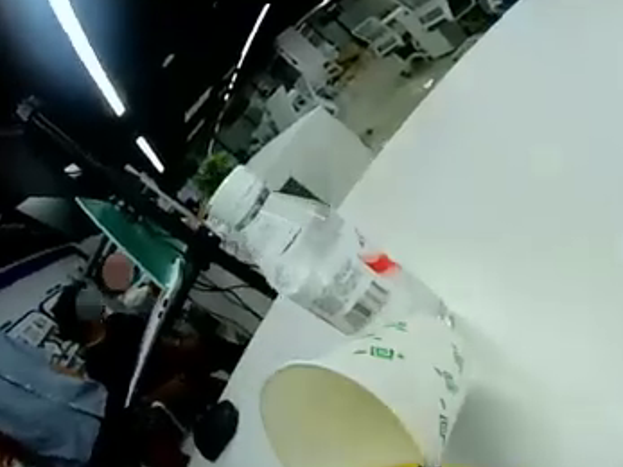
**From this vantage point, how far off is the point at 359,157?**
2094 millimetres

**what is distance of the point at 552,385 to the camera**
164 millimetres

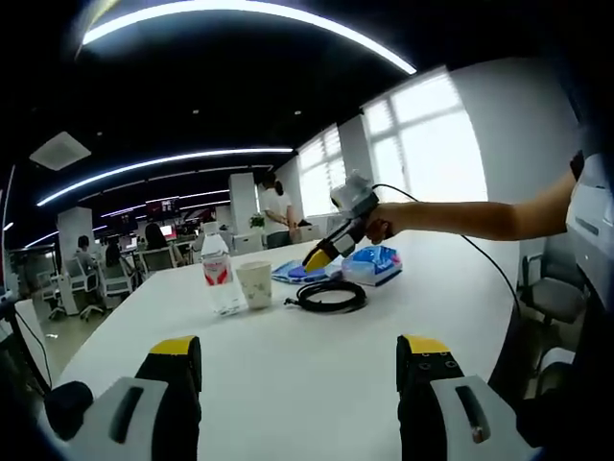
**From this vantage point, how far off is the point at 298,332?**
280 millimetres

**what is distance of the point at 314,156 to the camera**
4670 millimetres

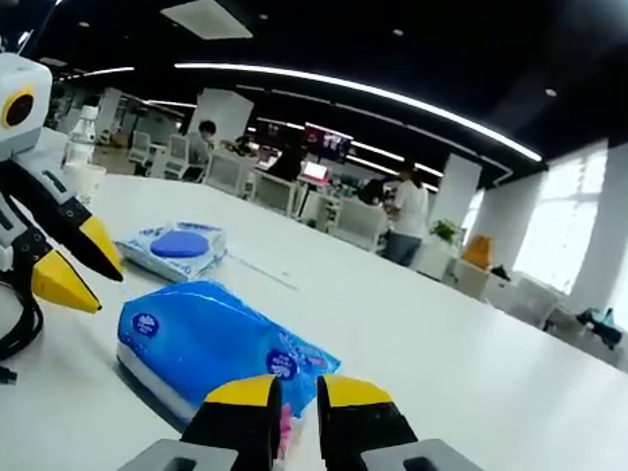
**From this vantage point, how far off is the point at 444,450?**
51 millimetres

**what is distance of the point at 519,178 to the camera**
4696 millimetres

